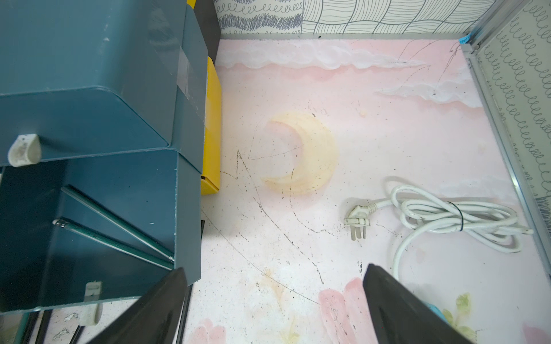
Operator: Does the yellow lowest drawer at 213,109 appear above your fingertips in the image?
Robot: Yes.
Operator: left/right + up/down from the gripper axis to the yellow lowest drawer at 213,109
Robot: Shift it 0.100 m to the left and 0.027 m up.
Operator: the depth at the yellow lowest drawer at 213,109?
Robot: It's 0.315 m away.
